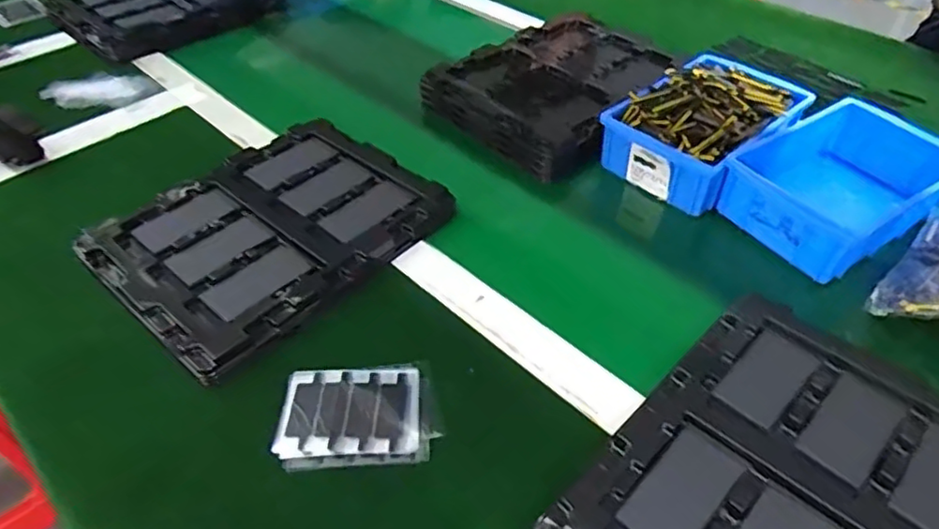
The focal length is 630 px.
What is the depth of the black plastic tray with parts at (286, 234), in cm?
60.0
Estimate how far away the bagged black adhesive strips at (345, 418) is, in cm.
46.6
